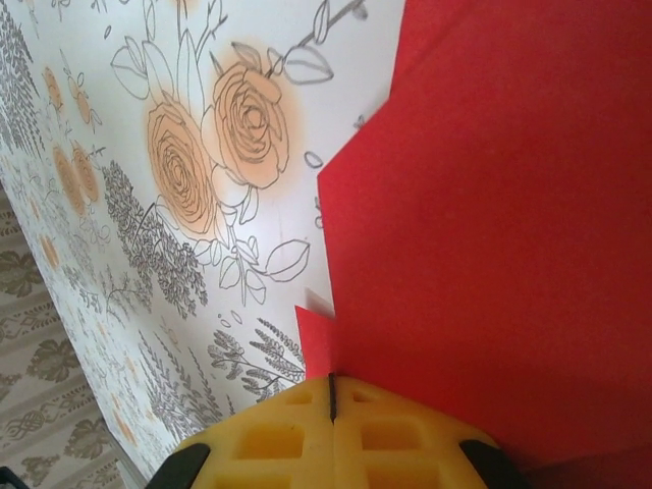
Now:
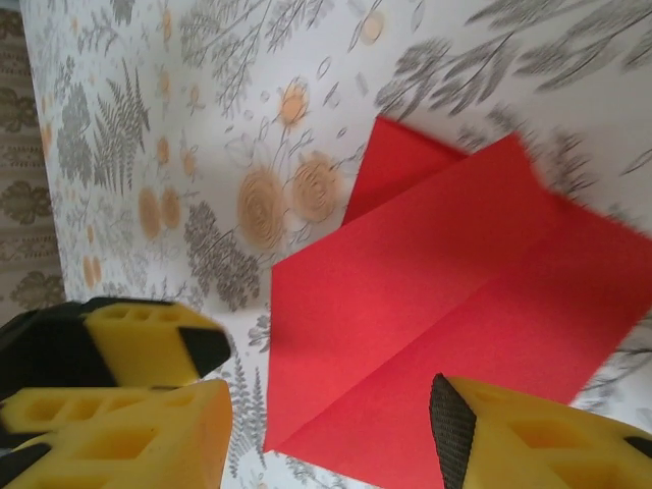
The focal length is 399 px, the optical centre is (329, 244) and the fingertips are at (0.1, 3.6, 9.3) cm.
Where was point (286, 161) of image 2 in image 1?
[195, 73]
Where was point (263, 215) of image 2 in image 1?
[184, 178]
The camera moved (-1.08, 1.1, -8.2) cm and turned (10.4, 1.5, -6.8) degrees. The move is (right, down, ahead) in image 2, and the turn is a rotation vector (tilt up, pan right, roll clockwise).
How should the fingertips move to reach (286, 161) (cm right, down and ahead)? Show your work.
Same point in image 1: (195, 73)
Lens distortion: small
With the camera's turn undone = (195, 73) rotated by (-10.4, -1.5, 6.8) degrees = (208, 138)
Parallax in x = 208 - 286 = -78 px
Pixels from centre = 208 - 329 = -121 px
Depth = (focal length * move right - pixels from centre * move ahead) / parallax = (399 * (-1.08) - (-121) * (-8.2)) / (-78) = (-430.92 - 992.2) / (-78) = -1423.12 / (-78) = 18.2 cm
Right of the camera = (x - centre x) * depth / focal length = (286 - 329) * 18.2 / 399 = -2.0 cm
Down from the camera = (y - centre y) * depth / focal length = (161 - 244) * 18.2 / 399 = -3.8 cm
From the fingertips = (right, down, depth) - fingertips = (-2.0, -3.8, 18.2) - (0.1, 3.6, 9.3) = (-2.1, -7.4, 8.9) cm
Between the fingers? no
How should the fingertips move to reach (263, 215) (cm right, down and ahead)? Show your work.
Same point in image 1: (184, 178)
Lens distortion: small
With the camera's turn undone = (184, 178) rotated by (-10.4, -1.5, 6.8) degrees = (179, 233)
Parallax in x = 179 - 263 = -84 px
Pixels from centre = 179 - 329 = -150 px
Depth = (focal length * move right - pixels from centre * move ahead) / parallax = (399 * (-1.08) - (-150) * (-8.2)) / (-84) = (-430.92 - 1230) / (-84) = -1660.92 / (-84) = 19.8 cm
Right of the camera = (x - centre x) * depth / focal length = (263 - 329) * 19.8 / 399 = -3.3 cm
Down from the camera = (y - centre y) * depth / focal length = (215 - 244) * 19.8 / 399 = -1.4 cm
From the fingertips = (right, down, depth) - fingertips = (-3.3, -1.4, 19.8) - (0.1, 3.6, 9.3) = (-3.4, -5.0, 10.5) cm
Between the fingers? no
